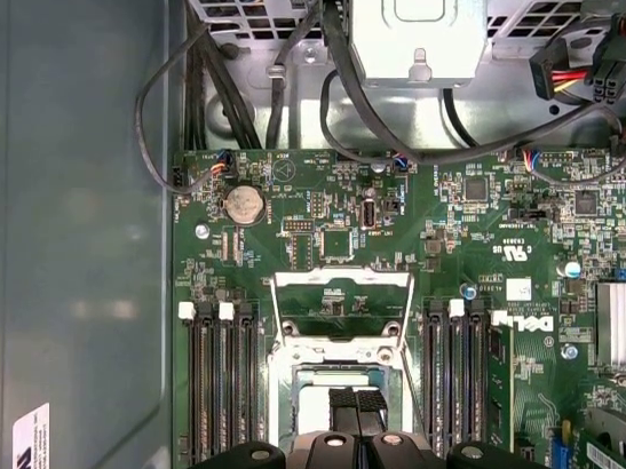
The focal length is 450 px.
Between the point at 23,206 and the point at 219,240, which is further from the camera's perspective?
the point at 219,240

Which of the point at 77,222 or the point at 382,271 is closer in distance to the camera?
the point at 77,222

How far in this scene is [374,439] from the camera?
11.3 centimetres

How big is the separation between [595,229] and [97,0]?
0.26 metres

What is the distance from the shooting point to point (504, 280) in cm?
23.7

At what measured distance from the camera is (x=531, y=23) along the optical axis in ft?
0.74

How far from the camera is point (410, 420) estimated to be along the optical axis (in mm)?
238

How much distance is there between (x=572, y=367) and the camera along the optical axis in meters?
0.23

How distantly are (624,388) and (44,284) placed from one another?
272mm

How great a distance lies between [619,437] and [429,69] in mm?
173

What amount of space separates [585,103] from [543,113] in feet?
0.10

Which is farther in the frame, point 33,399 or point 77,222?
point 77,222

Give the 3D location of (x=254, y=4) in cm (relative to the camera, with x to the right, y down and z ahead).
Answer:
(-2.8, -10.9, 21.3)

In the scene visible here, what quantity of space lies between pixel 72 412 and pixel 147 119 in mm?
133

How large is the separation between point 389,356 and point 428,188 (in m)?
0.09

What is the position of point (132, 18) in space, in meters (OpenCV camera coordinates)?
(-0.082, -0.097, 0.204)

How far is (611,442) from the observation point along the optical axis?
194 mm

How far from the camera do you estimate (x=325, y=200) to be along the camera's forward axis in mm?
242

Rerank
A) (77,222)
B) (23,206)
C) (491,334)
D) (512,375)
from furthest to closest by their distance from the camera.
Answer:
(491,334) > (512,375) > (77,222) > (23,206)

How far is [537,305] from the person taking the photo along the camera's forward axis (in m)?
0.24

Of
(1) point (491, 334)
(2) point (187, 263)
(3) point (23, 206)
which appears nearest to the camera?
(3) point (23, 206)

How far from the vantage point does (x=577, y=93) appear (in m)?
0.24

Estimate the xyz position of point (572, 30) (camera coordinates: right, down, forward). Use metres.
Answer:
(0.131, -0.103, 0.222)
